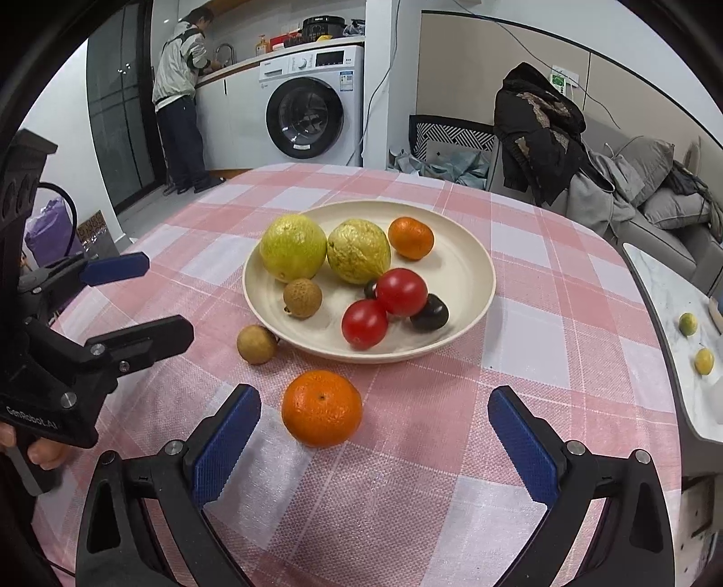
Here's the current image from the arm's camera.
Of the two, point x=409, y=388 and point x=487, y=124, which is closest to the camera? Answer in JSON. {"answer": "point x=409, y=388"}
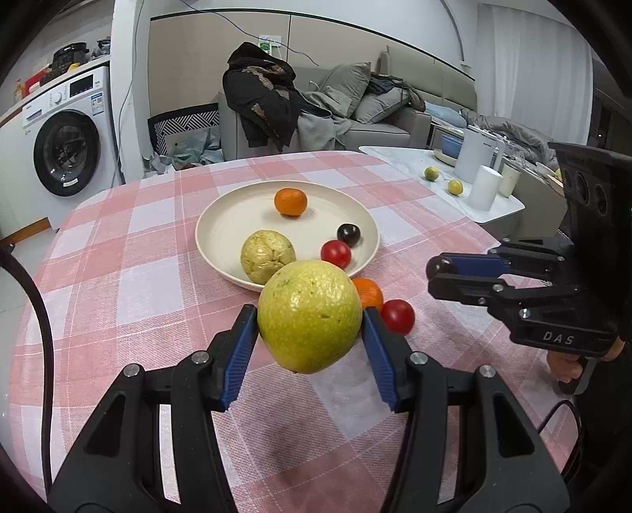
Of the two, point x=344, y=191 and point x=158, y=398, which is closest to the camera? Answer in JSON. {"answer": "point x=158, y=398"}
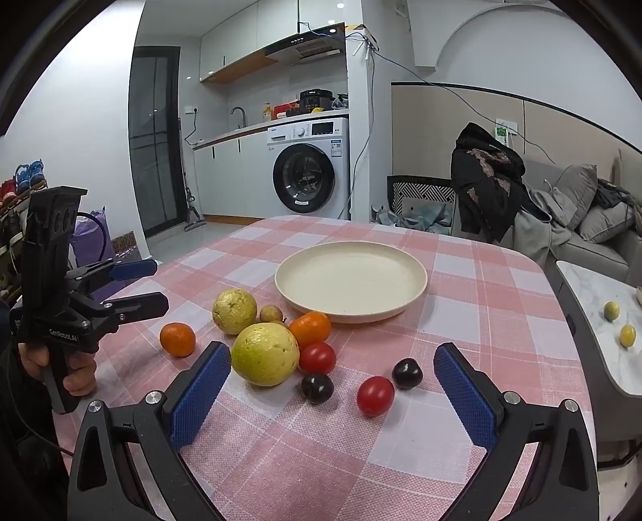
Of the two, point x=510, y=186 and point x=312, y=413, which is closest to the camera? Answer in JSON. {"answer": "point x=312, y=413"}
